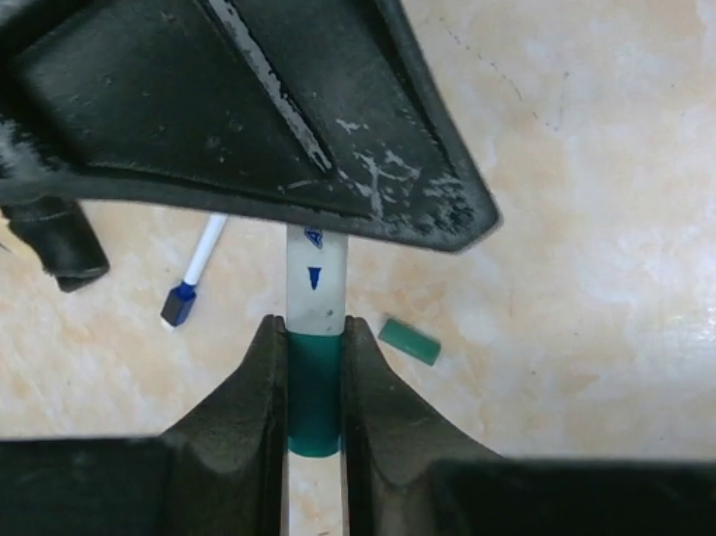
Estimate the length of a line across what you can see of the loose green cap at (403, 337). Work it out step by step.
Real size ≈ 3.2 cm
Edges: (382, 326), (439, 356)
Apparent size = √((439 - 382)² + (356 - 326)²) = 64 px
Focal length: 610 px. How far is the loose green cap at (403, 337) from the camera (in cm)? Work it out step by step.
Distance from the camera = focal length × real size / apparent size = 610 × 3.2 / 64 = 30.5 cm
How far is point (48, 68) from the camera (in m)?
0.089
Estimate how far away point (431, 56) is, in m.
0.264
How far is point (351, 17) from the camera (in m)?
0.095
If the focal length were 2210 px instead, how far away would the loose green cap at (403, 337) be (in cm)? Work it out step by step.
Distance from the camera = focal length × real size / apparent size = 2210 × 3.2 / 64 = 110.5 cm
